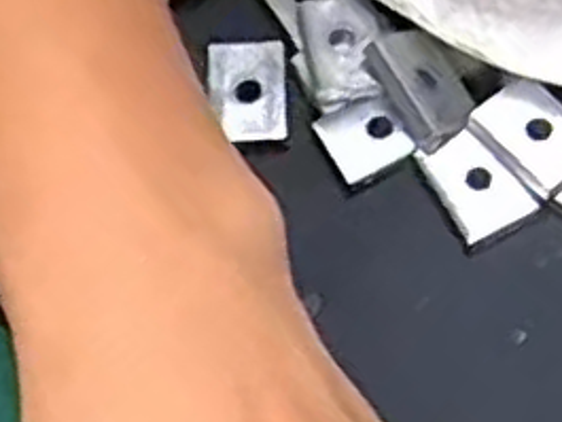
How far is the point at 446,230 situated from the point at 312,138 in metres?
0.040

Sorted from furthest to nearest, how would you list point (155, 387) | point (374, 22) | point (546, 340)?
point (374, 22), point (546, 340), point (155, 387)

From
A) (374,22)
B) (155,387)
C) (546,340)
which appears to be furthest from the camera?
(374,22)

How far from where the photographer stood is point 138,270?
0.230m

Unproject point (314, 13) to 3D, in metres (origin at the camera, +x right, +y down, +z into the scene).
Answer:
(0.009, -0.050, 0.310)

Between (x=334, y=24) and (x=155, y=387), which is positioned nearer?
(x=155, y=387)

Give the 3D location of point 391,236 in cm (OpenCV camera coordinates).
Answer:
(2.6, 0.6, 29.0)

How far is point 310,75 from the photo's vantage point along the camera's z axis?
305 mm

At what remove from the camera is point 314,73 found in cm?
30.4

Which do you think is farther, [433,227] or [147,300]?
[433,227]

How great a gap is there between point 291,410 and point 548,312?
0.271 feet

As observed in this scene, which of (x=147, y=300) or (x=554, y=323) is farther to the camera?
(x=554, y=323)

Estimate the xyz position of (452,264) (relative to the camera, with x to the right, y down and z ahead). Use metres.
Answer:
(0.041, 0.013, 0.287)

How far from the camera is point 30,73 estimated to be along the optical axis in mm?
246

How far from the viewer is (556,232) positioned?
0.287m

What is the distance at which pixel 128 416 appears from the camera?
0.217 metres

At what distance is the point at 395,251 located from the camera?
0.288 meters

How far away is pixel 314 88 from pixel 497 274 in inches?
2.55

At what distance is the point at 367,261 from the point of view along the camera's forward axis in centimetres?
28.7

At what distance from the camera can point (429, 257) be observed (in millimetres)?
288

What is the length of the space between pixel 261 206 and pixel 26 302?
51 millimetres

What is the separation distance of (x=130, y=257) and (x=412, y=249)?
3.26 inches

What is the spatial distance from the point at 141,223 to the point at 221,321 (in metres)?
0.024
